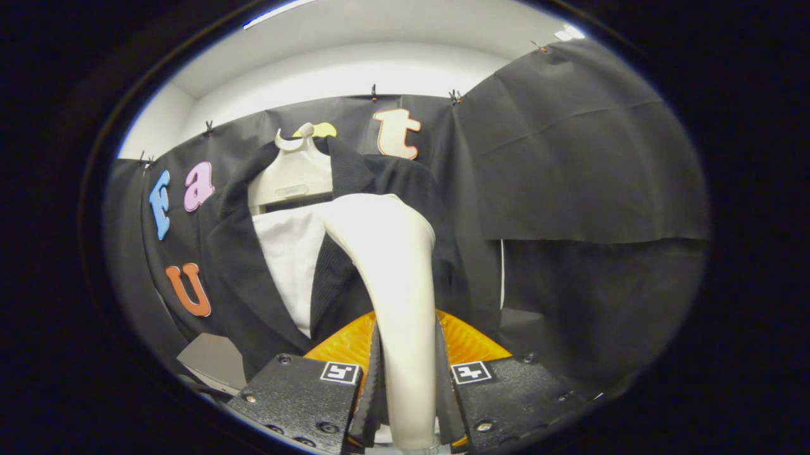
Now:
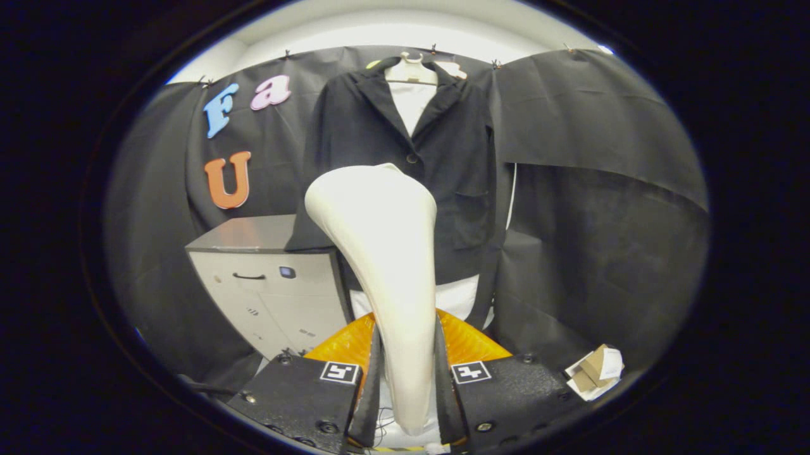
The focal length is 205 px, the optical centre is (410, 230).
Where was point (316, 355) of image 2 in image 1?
on the gripper
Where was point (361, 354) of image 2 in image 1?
on the gripper
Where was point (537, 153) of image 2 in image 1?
[526, 222]
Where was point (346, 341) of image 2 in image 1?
on the gripper
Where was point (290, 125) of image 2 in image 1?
hidden
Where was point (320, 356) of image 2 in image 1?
on the gripper
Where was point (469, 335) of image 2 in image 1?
on the gripper
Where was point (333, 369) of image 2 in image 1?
on the gripper
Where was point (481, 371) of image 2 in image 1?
on the gripper
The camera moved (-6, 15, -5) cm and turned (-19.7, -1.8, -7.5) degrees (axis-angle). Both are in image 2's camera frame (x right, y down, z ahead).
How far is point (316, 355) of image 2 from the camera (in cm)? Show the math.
Match in image 1: it moves with the camera, so can't triangulate
Estimated depth ~ 7.2 cm
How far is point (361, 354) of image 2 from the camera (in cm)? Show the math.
Match in image 1: it moves with the camera, so can't triangulate
Estimated depth ~ 8.0 cm
